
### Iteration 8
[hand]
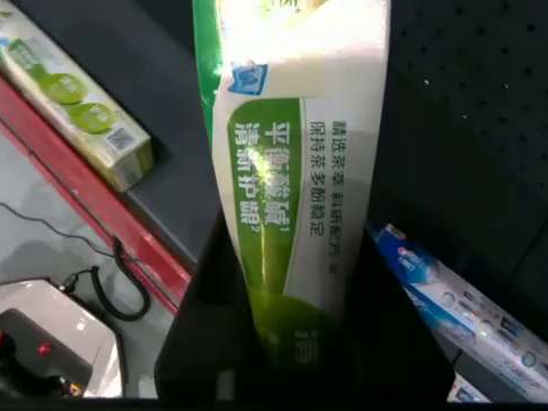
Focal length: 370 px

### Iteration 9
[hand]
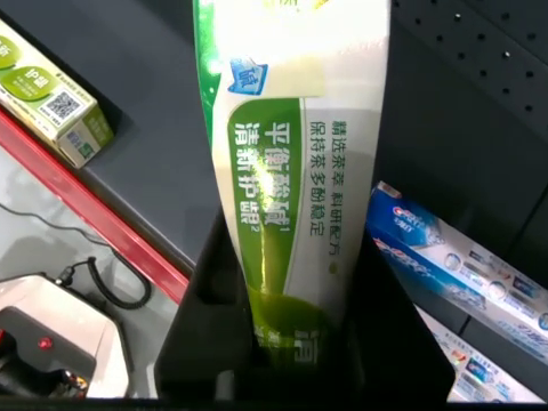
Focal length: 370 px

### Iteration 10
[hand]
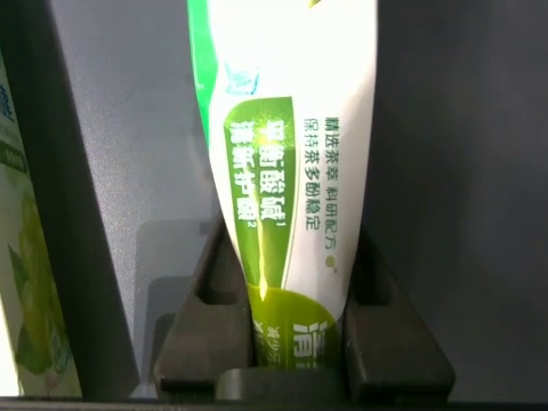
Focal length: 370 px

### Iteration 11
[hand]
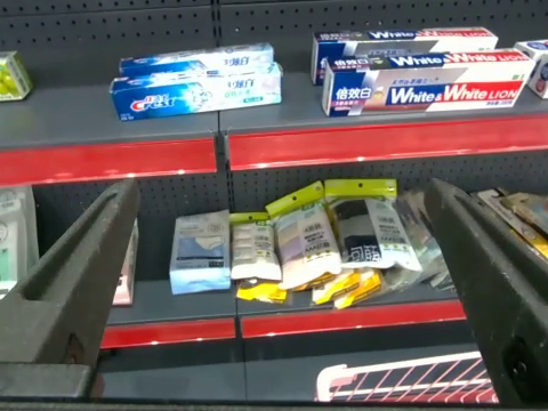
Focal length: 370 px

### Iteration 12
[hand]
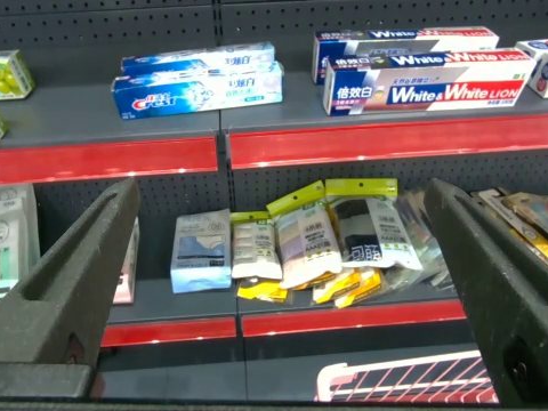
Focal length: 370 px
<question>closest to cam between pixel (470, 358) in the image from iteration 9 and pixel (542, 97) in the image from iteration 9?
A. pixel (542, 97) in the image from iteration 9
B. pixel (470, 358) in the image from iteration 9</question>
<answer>B</answer>
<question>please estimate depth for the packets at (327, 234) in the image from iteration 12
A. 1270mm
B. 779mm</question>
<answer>B</answer>
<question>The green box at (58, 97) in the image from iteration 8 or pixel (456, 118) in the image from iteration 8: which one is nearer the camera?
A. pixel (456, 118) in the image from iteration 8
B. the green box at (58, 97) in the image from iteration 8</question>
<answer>B</answer>
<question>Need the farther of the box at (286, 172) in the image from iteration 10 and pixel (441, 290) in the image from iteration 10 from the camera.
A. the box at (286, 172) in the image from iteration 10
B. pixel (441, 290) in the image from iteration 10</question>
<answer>B</answer>
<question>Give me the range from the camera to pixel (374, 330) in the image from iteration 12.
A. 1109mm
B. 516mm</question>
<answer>A</answer>
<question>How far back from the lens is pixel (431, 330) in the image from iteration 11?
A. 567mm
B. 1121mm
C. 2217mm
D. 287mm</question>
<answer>B</answer>
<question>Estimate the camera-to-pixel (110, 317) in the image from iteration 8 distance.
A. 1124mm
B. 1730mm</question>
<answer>A</answer>
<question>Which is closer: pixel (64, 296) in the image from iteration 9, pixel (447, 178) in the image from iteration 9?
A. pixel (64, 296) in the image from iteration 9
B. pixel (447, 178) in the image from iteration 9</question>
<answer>B</answer>
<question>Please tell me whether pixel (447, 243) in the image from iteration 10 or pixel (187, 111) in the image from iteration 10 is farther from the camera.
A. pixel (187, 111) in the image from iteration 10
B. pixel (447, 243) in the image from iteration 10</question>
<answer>B</answer>
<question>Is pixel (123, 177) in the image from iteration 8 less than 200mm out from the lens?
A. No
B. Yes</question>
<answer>A</answer>
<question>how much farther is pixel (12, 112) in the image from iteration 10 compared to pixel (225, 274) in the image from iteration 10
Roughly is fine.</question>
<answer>29mm</answer>
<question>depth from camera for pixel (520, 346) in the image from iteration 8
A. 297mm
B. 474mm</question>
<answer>A</answer>
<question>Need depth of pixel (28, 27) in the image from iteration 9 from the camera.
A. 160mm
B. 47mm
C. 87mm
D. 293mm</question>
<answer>D</answer>
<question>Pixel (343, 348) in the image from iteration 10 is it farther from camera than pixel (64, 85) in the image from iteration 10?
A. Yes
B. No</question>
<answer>B</answer>
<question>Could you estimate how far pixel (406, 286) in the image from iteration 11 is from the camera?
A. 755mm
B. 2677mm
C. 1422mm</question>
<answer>A</answer>
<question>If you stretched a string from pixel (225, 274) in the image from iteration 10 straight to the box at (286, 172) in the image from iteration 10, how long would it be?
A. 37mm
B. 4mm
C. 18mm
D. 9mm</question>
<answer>A</answer>
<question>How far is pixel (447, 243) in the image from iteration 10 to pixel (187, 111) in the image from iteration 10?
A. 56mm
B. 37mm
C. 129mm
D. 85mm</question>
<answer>C</answer>
